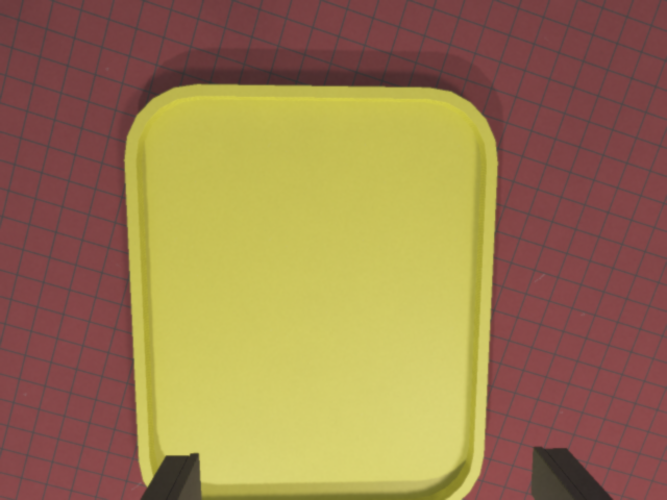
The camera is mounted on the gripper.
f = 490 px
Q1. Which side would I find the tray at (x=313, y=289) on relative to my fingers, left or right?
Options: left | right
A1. left

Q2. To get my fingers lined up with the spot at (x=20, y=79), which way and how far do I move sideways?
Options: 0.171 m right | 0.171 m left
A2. 0.171 m left

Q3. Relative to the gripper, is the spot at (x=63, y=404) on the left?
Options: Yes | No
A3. Yes

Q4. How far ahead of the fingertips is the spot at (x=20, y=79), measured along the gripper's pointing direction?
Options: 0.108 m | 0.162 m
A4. 0.162 m

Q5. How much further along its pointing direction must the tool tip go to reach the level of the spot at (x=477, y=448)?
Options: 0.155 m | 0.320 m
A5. 0.155 m

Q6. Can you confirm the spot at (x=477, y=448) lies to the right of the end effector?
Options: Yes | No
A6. Yes

